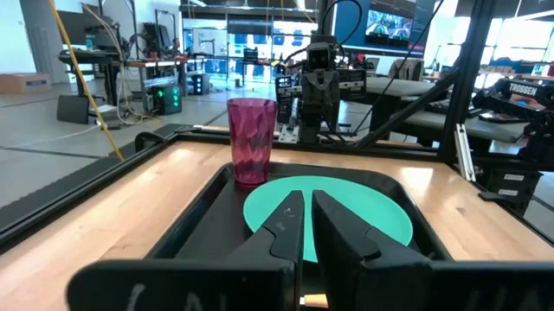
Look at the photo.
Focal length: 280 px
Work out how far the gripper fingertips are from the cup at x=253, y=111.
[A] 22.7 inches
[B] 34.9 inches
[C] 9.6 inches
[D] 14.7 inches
[D]
